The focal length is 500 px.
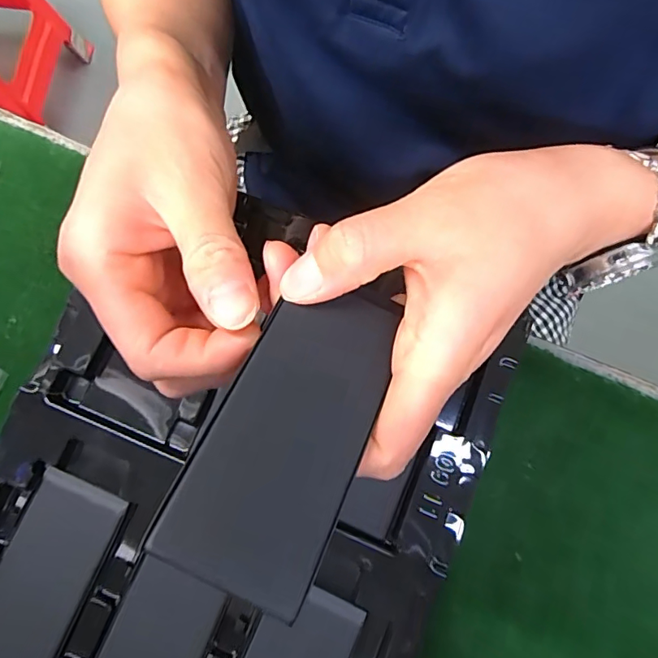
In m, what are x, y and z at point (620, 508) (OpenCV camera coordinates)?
(0.168, 0.103, 0.290)

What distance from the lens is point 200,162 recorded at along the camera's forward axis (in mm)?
168

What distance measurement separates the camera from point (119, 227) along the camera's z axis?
6.36 inches

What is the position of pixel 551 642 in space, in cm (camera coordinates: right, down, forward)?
(12.3, 17.2, 28.3)

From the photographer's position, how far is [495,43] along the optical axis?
193mm

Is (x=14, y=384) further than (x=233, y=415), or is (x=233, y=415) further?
(x=14, y=384)

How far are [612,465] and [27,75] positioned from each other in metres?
1.265

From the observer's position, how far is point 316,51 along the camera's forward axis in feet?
0.731

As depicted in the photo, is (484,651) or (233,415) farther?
(484,651)

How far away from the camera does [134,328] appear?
0.524ft

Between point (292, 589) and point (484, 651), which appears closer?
point (292, 589)

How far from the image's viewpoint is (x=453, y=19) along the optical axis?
0.192 meters

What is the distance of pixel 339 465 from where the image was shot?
0.480 ft

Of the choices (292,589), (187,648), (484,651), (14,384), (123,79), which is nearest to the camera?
(292,589)

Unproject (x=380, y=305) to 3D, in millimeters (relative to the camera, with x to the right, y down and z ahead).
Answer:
(18, -8, 168)

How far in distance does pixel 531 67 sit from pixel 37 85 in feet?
3.957

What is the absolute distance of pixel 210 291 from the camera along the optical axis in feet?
0.523

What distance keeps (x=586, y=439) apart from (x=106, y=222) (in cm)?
28.0

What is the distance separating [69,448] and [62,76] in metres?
1.289

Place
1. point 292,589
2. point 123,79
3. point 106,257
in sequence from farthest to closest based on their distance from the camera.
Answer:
1. point 123,79
2. point 106,257
3. point 292,589

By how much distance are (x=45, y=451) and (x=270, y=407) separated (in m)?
0.149

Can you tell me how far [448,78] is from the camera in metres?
0.213

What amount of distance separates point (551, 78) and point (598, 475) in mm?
219
